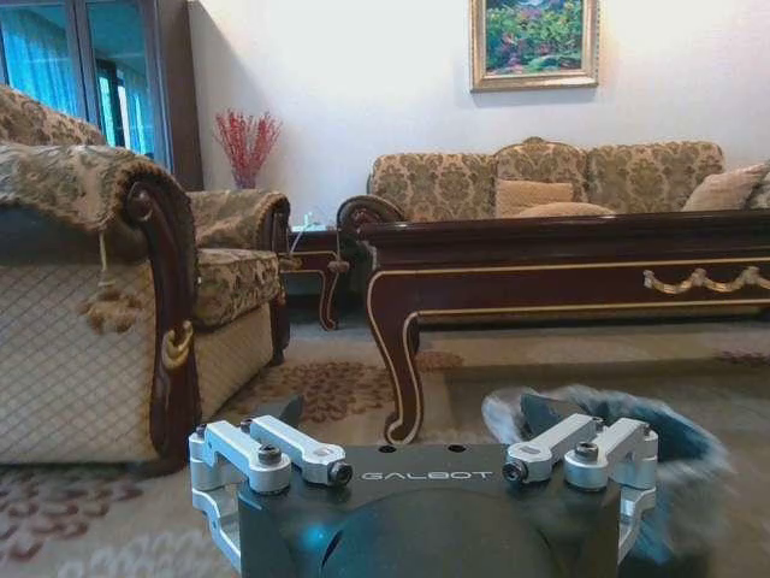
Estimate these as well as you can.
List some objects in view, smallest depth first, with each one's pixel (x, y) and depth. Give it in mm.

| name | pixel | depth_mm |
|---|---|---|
| floral upholstered armchair | [134, 305] | 821 |
| dark wooden coffee table | [715, 260] | 1022 |
| beige cushion | [234, 283] | 1223 |
| beige cushion | [25, 121] | 1411 |
| beige cushion | [234, 218] | 1666 |
| beige cushion | [554, 208] | 2296 |
| beige cushion | [730, 189] | 2330 |
| wooden side table | [315, 252] | 2369 |
| beige cushion | [513, 196] | 2716 |
| beige cushion | [661, 176] | 2716 |
| floral upholstered sofa | [651, 177] | 2720 |
| blue curtain | [39, 62] | 2791 |
| blue curtain | [138, 106] | 2804 |
| beige cushion | [535, 159] | 2809 |
| beige cushion | [424, 187] | 2817 |
| gold framed painting | [517, 45] | 2977 |
| red decorative branch | [247, 142] | 3030 |

